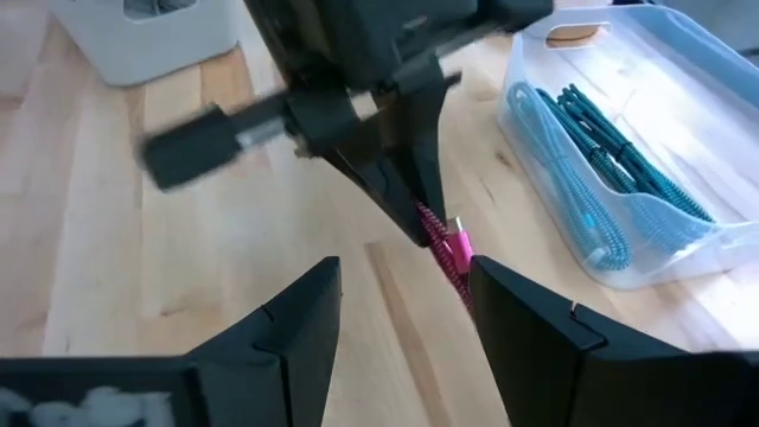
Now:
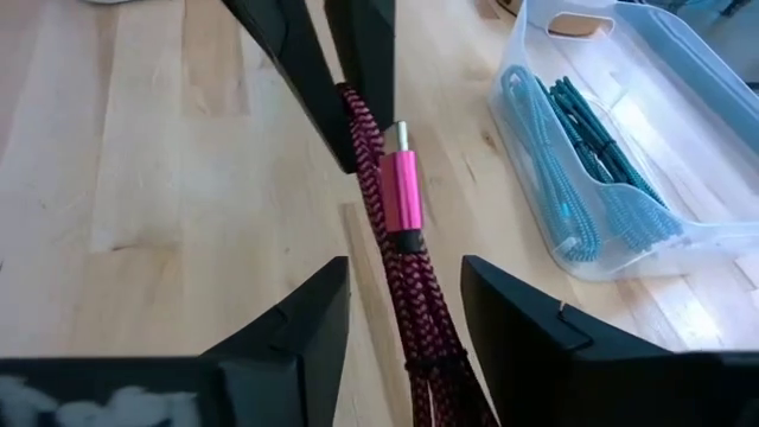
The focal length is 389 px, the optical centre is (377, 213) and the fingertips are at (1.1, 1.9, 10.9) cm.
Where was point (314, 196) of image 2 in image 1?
[341, 239]
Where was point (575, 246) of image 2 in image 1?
[605, 256]
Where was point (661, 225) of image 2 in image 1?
[692, 227]
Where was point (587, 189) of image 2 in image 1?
[609, 198]
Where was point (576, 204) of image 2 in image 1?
[600, 213]
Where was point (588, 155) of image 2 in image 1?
[605, 161]
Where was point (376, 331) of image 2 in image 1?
[415, 367]
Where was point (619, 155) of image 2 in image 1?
[637, 157]
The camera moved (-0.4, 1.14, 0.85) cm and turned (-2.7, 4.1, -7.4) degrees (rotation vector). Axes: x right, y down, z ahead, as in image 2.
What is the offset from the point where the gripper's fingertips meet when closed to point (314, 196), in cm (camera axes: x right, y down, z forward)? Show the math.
In image 1: (341, 239)
Lens distortion: small
Corrected for the turn = (341, 239) rotated by (2.7, -4.1, 7.4) degrees = (311, 214)
Parallax in y = 214 - 196 = 18 px
Pixels from centre = 214 - 213 = 1 px
Depth = (focal length * move down - pixels from centre * move ahead) / parallax = (389 * 1.14 - 1 * 0.85) / 18 = (443.46 - 0.85) / 18 = 442.61 / 18 = 24.6 cm
Right of the camera = (x - centre x) * depth / focal length = (314 - 377) * 24.6 / 389 = -4.0 cm
Down from the camera = (y - centre y) * depth / focal length = (196 - 213) * 24.6 / 389 = -1.1 cm
From the fingertips = (right, down, depth) - fingertips = (-4.0, -1.1, 24.6) - (1.1, 1.9, 10.9) = (-5.1, -3.0, 13.7) cm
Would closing now pinch that exact spot? no
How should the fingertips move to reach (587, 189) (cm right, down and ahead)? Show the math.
In image 1: (609, 198)
Lens distortion: small
Corrected for the turn = (609, 198) rotated by (2.7, -4.1, 7.4) degrees = (574, 208)
Parallax in y = 208 - 189 = 19 px
Pixels from centre = 208 - 213 = -5 px
Depth = (focal length * move down - pixels from centre * move ahead) / parallax = (389 * 1.14 - (-5) * 0.85) / 19 = (443.46 - (-4.25)) / 19 = 447.71 / 19 = 23.6 cm
Right of the camera = (x - centre x) * depth / focal length = (587 - 377) * 23.6 / 389 = 12.7 cm
Down from the camera = (y - centre y) * depth / focal length = (189 - 213) * 23.6 / 389 = -1.5 cm
From the fingertips = (right, down, depth) - fingertips = (12.7, -1.5, 23.6) - (1.1, 1.9, 10.9) = (11.6, -3.4, 12.7) cm
Would closing now pinch that exact spot? no
